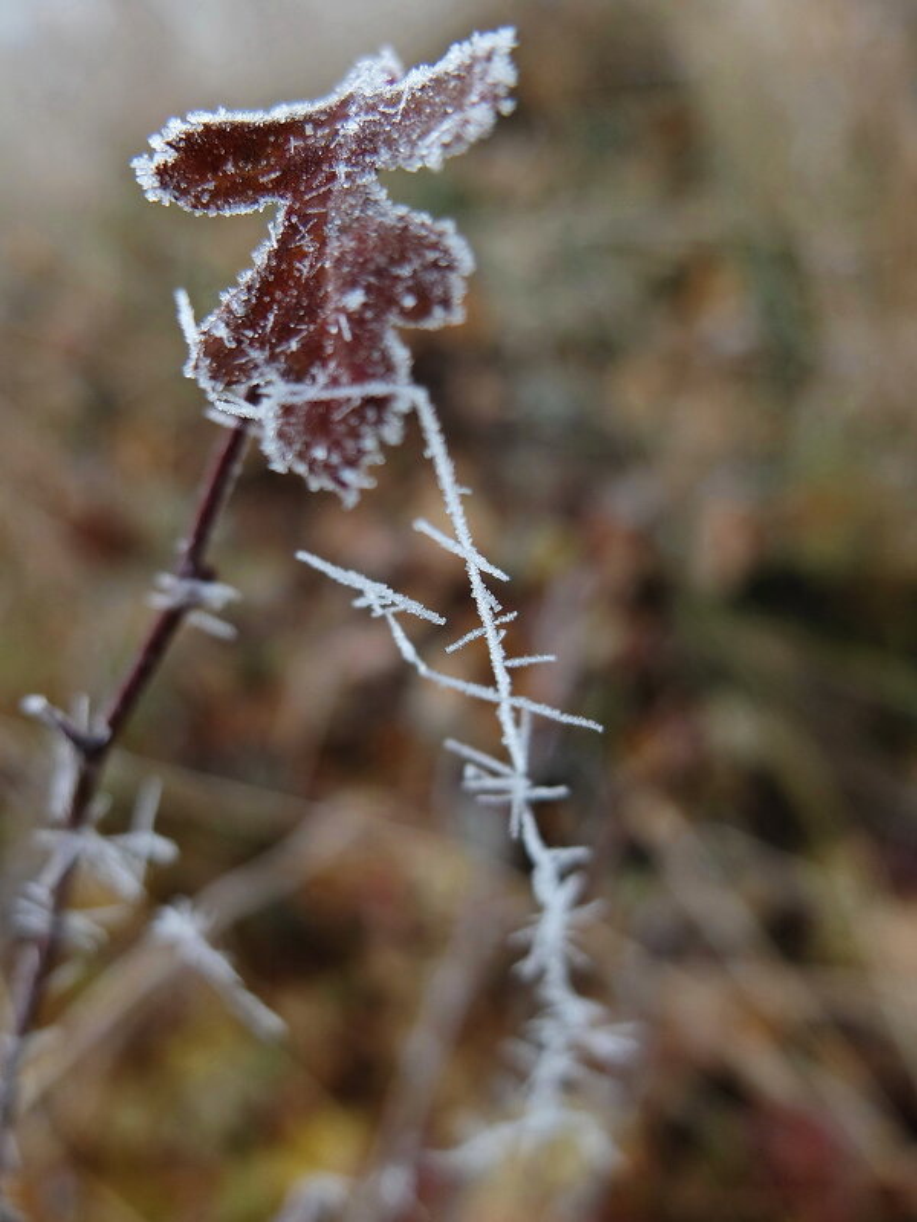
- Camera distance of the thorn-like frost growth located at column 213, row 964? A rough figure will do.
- 11 centimeters.
